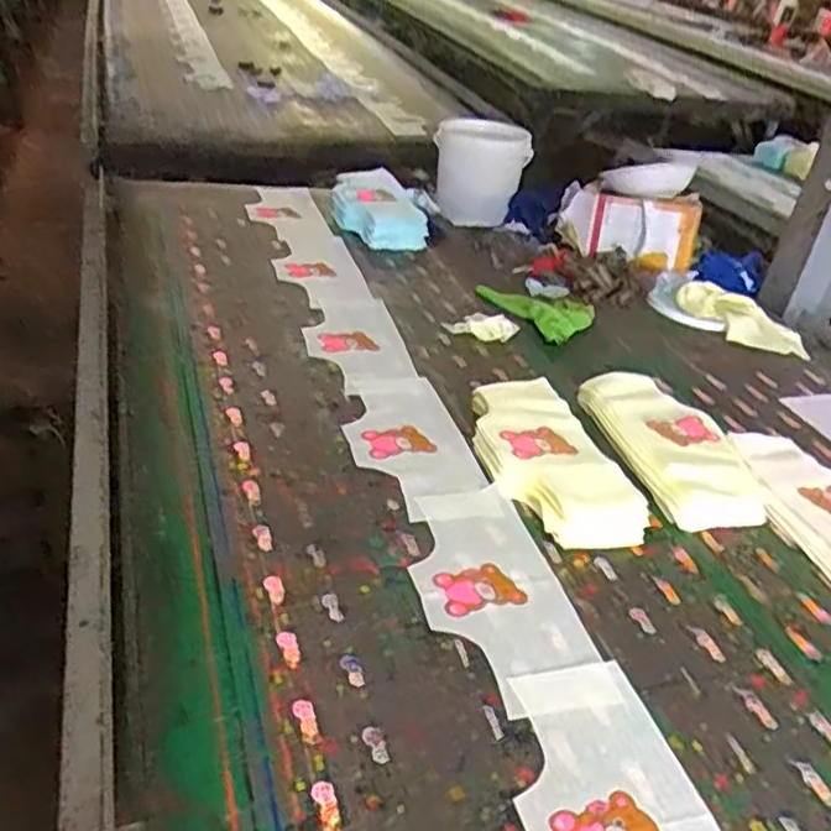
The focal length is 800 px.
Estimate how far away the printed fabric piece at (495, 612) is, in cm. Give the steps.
Edge pixels: (429, 496), (535, 672)
Physical span ≈ 21.3 cm
Span in pixels = √((535 - 429)² + (672 - 496)²) = 205 px
Distance = focal length × physical span / span in pixels = 800 × 21.3 / 205 = 83.1 cm
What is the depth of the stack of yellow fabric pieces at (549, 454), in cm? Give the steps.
Edge pixels: (482, 385), (617, 549)
Physical span ≈ 26.6 cm
Span in pixels = √((617 - 482)² + (549 - 385)²) = 212 px
Distance = focal length × physical span / span in pixels = 800 × 26.6 / 212 = 100.4 cm
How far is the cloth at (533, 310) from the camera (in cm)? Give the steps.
Edge pixels: (476, 293), (594, 312)
Physical span ≈ 21.1 cm
Span in pixels = √((594 - 476)² + (312 - 293)²) = 120 px
Distance = focal length × physical span / span in pixels = 800 × 21.1 / 120 = 140.7 cm
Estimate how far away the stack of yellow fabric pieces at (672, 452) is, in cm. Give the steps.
Edge pixels: (613, 372), (733, 527)
Physical span ≈ 26.2 cm
Span in pixels = √((733 - 613)² + (527 - 372)²) = 196 px
Distance = focal length × physical span / span in pixels = 800 × 26.2 / 196 = 106.9 cm
